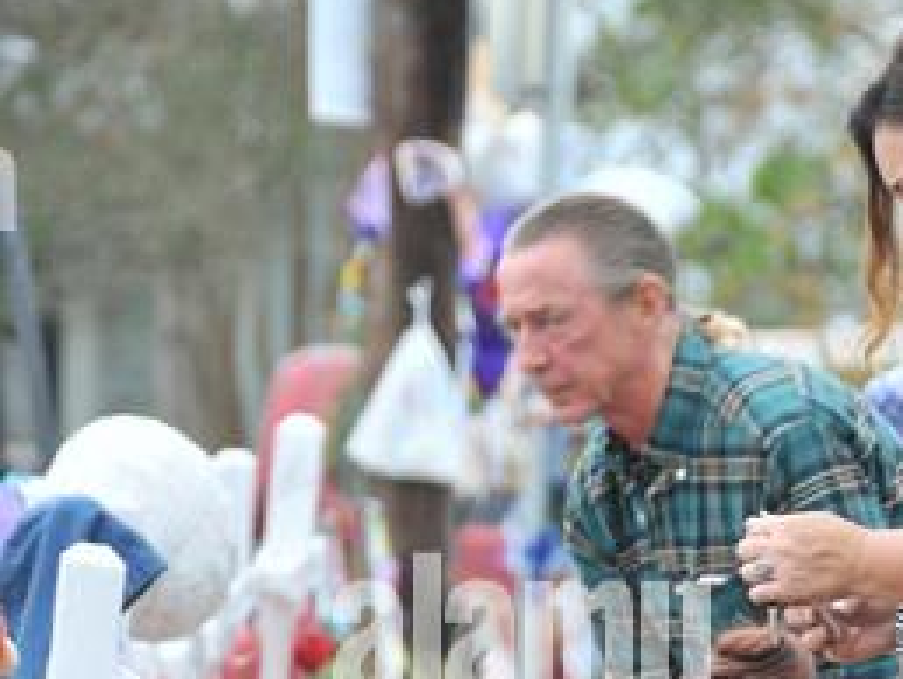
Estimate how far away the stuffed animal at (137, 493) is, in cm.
994.5
